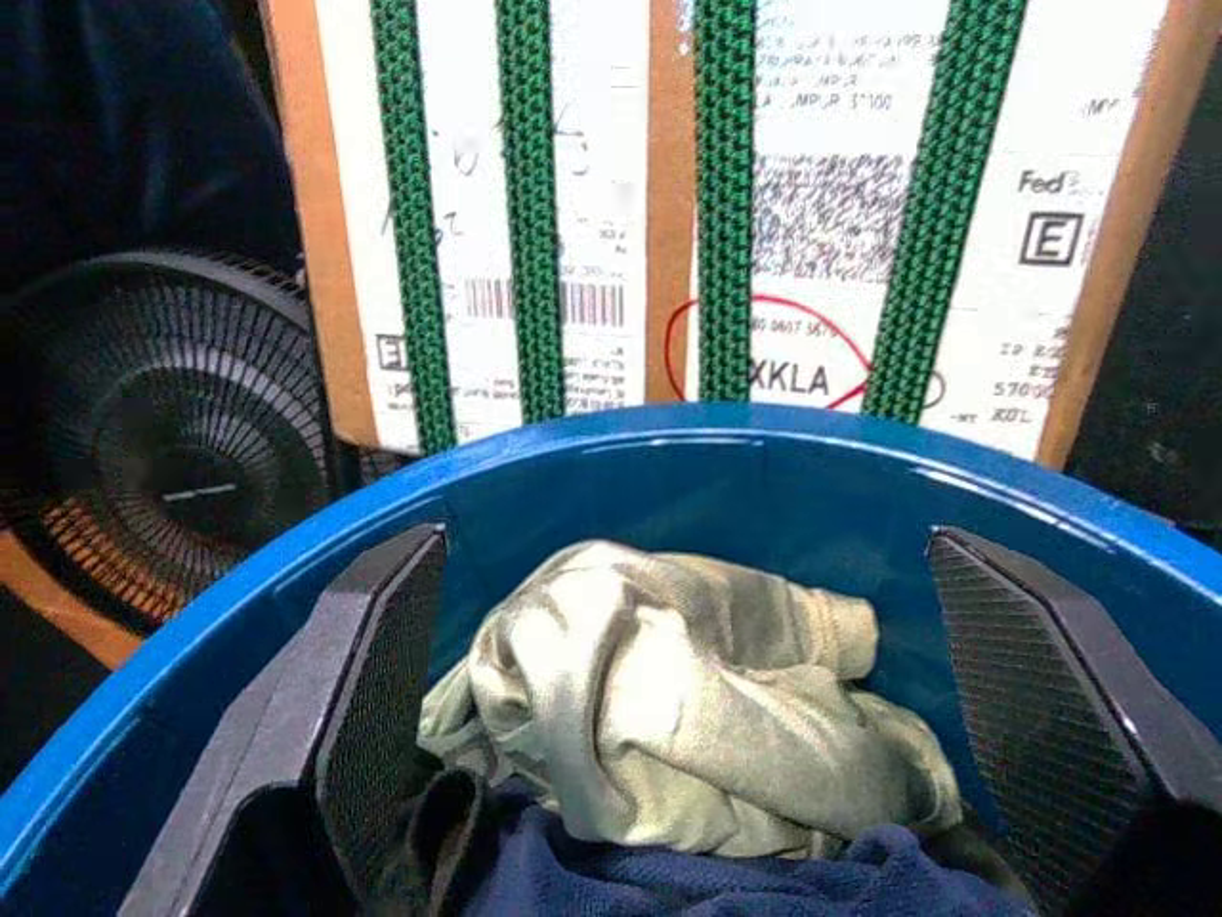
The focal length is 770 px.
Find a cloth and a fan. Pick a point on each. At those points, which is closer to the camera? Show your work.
Cloth: at (663, 692), depth: about 18.2 cm
Fan: at (167, 440), depth: about 55.6 cm
Compare the depths: 18.2 < 55.6
Closer to the camera: cloth
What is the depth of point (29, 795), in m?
0.147
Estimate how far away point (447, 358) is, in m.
0.258
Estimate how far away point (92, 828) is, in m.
0.154
